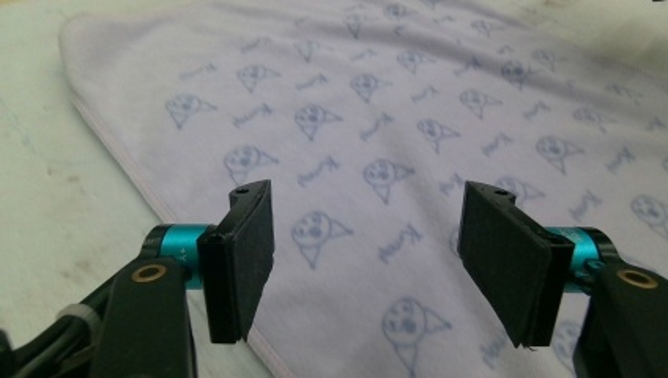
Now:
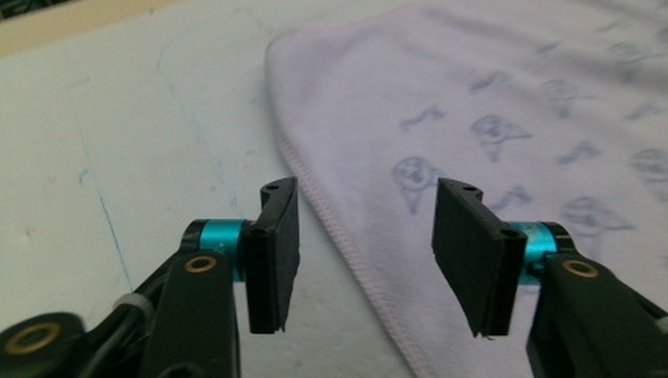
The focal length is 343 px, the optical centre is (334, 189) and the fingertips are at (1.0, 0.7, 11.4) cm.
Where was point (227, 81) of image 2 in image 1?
[25, 60]
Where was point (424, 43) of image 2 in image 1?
[211, 25]
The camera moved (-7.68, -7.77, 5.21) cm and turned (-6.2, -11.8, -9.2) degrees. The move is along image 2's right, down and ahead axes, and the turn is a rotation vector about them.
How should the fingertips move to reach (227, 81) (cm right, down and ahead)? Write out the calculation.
Same point in image 1: (25, 60)
Lens distortion: small
Corrected for the turn = (25, 60) rotated by (6.2, 11.8, 9.2) degrees = (146, -2)
Shift in y = -2 - 81 = -83 px
Pixels from centre = -2 - 189 = -191 px
Depth = (focal length * move down - pixels from centre * move ahead) / shift = (343 * (-7.77) - (-191) * 5.21) / (-83) = (-2665.11 - (-995.11)) / (-83) = -1670 / (-83) = 20.1 cm
Right of the camera = (x - centre x) * depth / focal length = (227 - 334) * 20.1 / 343 = -6.3 cm
Down from the camera = (y - centre y) * depth / focal length = (81 - 189) * 20.1 / 343 = -6.3 cm
From the fingertips = (right, down, depth) - fingertips = (-6.3, -6.3, 20.1) - (1.0, 0.7, 11.4) = (-7.3, -7.0, 8.7) cm
Would the fingertips close on that exact spot? no
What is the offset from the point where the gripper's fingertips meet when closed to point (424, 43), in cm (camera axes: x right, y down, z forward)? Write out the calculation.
Same point in image 1: (211, 25)
Lens distortion: small
Corrected for the turn = (211, 25) rotated by (6.2, 11.8, 9.2) degrees = (312, -27)
Shift in x = 312 - 424 = -112 px
Pixels from centre = 312 - 334 = -22 px
Depth = (focal length * move right - pixels from centre * move ahead) / shift = (343 * (-7.68) - (-22) * 5.21) / (-112) = (-2634.24 - (-114.62)) / (-112) = -2519.62 / (-112) = 22.5 cm
Right of the camera = (x - centre x) * depth / focal length = (424 - 334) * 22.5 / 343 = 5.9 cm
Down from the camera = (y - centre y) * depth / focal length = (43 - 189) * 22.5 / 343 = -9.6 cm
From the fingertips = (right, down, depth) - fingertips = (5.9, -9.6, 22.5) - (1.0, 0.7, 11.4) = (4.9, -10.3, 11.1) cm
Would the fingertips close on that exact spot? no
